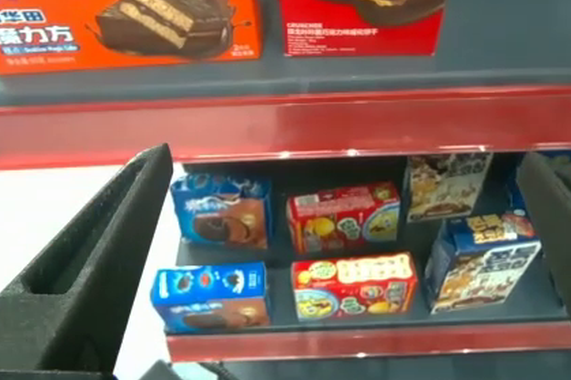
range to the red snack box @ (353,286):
53 centimeters.
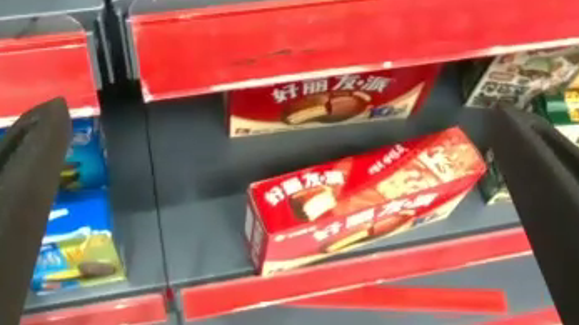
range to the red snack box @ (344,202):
51 centimeters.
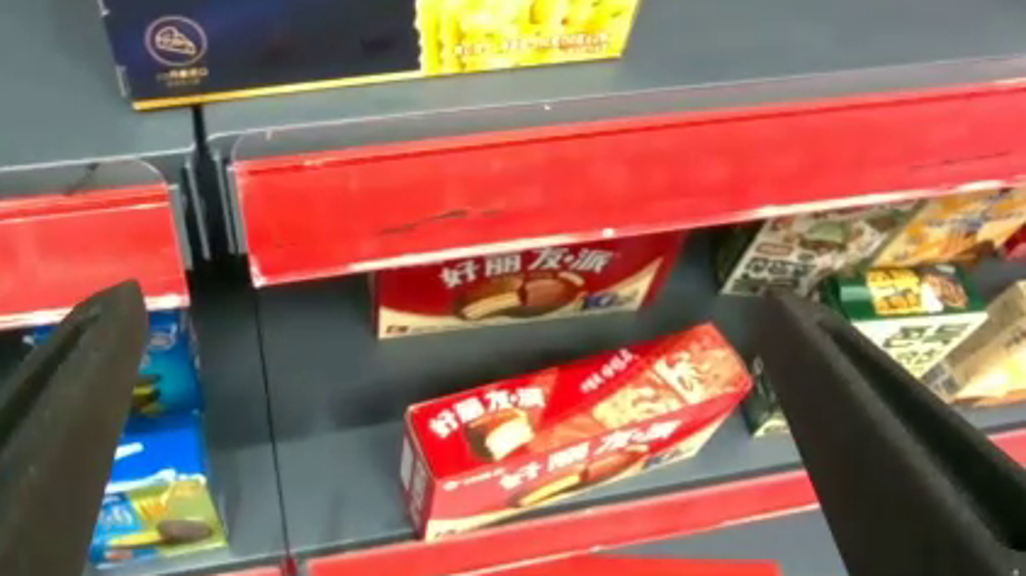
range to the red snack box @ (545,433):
51 centimeters.
